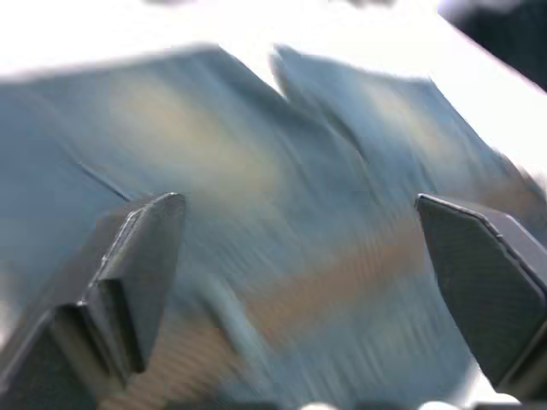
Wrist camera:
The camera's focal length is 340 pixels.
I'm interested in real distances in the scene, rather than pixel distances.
How far is point (273, 161) from point (413, 330)? -> ~6.4 inches.
Figure out whether point (473, 169) or point (391, 180) is nearer the camera. -> Point (391, 180).
Find out if point (273, 161) is farther than 26 inches from the camera -> No.
Is point (317, 79) out past 30 inches from the camera? -> No.
Give me the depth of point (413, 330). -> ~8.4 inches.
Depth estimate for point (330, 197), please. -> ~10.6 inches.
